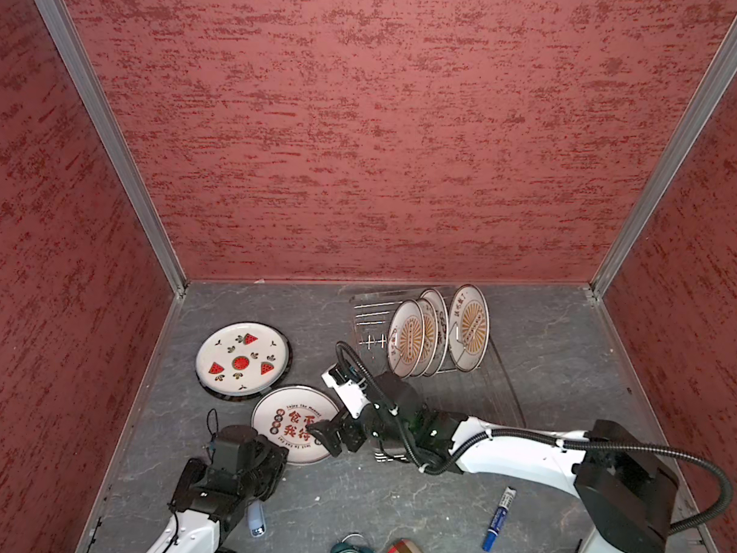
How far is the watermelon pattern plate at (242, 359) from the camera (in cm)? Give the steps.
Endpoints: (195, 359), (290, 359)
Real size ≈ 22.1 cm
Size in the image = 290 - 195 = 95 px
Focal length ≈ 440 px
Depth = focal length × real size / size in the image = 440 × 22.1 / 95 = 102.4 cm
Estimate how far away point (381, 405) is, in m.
0.639
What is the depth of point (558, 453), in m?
0.503
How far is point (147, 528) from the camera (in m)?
0.825
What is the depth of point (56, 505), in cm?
78.7
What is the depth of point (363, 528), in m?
0.827
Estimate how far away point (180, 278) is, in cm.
125.5
